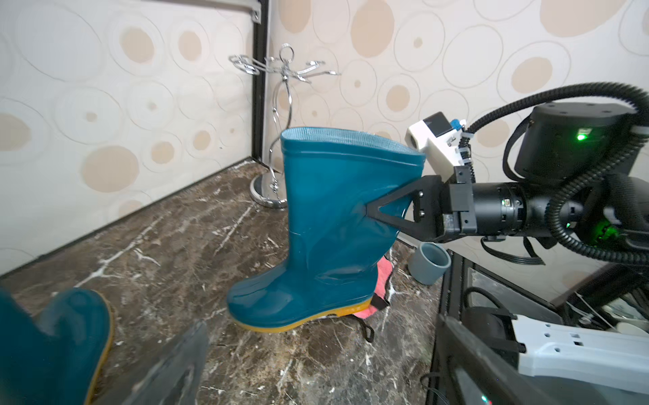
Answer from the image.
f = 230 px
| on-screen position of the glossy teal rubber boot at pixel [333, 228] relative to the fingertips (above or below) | above |
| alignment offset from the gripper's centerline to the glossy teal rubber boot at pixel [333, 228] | right by 1.4 cm; down by 5.5 cm |
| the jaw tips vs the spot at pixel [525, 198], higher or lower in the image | lower |
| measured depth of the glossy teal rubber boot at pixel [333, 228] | 26.1 cm |
